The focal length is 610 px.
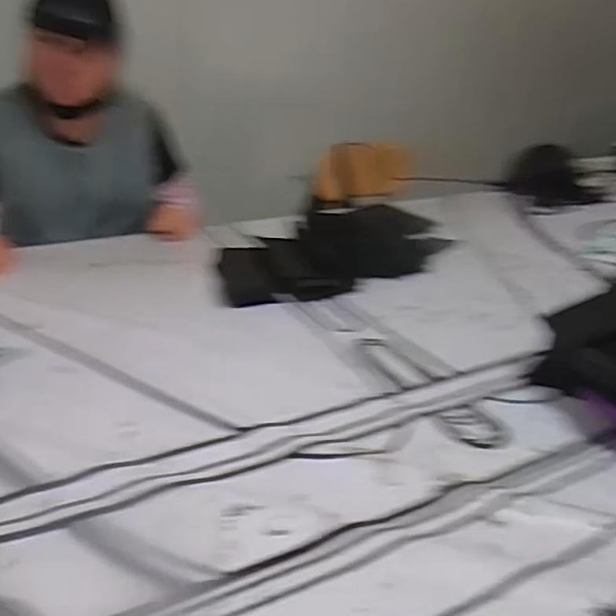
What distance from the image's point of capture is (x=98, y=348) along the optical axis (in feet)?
2.419

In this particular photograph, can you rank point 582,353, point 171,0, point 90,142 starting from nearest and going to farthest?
point 582,353, point 90,142, point 171,0

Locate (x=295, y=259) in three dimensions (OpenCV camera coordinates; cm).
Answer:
(-2.0, -7.5, 95.3)

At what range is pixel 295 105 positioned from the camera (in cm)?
178.3

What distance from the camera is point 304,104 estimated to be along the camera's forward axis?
5.820ft

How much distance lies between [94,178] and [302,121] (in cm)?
79.3

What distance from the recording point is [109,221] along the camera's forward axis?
3.953 ft

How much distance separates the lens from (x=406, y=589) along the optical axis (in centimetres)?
44.0

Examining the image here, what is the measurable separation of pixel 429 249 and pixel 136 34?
3.668 feet

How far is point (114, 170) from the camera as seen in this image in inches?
47.13

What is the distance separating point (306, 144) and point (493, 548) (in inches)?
59.88

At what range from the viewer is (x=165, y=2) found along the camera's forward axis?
1.626 meters

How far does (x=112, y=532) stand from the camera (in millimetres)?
481

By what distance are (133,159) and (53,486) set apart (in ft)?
2.722

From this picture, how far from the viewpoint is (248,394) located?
2.176 feet

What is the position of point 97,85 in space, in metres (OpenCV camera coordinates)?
(-0.402, -0.425, 1.163)

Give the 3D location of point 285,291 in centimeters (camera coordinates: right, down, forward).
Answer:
(-3.3, -2.5, 90.3)

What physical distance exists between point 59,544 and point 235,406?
0.225 m

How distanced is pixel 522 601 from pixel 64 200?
1.048 m

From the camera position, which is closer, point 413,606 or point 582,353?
point 413,606

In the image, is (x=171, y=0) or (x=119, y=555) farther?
(x=171, y=0)

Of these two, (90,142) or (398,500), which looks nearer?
(398,500)

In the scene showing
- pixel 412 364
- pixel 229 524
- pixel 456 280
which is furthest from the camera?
pixel 456 280
